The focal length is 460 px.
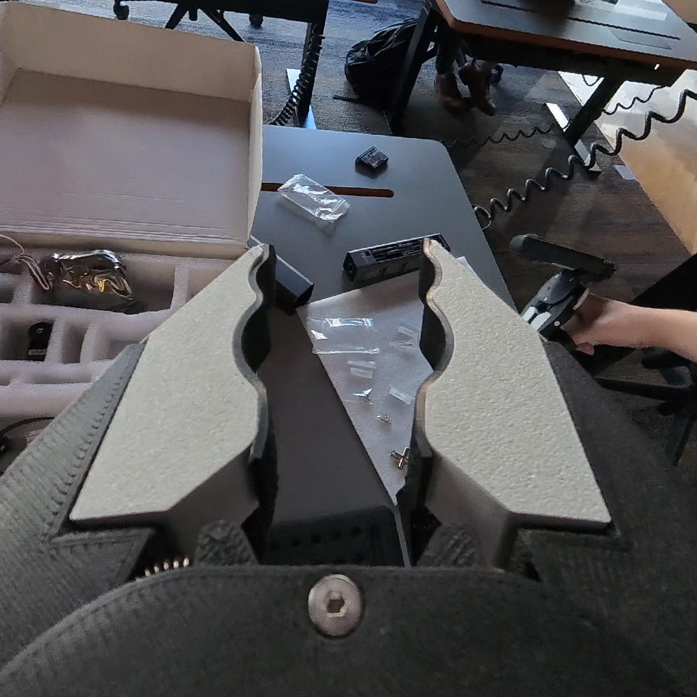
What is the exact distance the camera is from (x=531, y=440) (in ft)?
0.247

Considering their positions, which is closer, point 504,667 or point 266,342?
point 504,667

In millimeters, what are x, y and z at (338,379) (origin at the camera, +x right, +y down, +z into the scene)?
(-13, 33, 601)

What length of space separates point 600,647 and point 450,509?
2.6cm

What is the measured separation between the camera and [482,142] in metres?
2.139

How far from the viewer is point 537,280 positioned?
70.07 inches

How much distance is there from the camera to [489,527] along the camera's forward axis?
69mm

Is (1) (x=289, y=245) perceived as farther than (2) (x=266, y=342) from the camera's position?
Yes

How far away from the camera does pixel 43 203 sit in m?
0.519

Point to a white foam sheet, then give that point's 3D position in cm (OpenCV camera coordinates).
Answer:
(371,364), at (3.0, 1.4, 62.1)

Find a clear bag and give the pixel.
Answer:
(313, 195)

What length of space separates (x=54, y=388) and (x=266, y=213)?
1.283 feet

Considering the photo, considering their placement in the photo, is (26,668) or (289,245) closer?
(26,668)

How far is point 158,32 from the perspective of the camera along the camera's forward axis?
59.1 centimetres

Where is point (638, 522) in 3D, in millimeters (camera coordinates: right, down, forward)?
(39, 22, 65)

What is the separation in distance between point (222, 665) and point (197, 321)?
0.065 metres

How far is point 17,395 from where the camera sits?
0.442 meters

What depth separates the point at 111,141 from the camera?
573mm

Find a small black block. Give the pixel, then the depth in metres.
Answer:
[371,160], 0.808 metres

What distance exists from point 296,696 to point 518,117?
2.790m

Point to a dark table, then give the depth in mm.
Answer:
(318,420), 572 mm

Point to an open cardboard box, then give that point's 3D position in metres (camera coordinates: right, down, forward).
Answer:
(82, 125), at (-0.354, -0.301, 0.571)
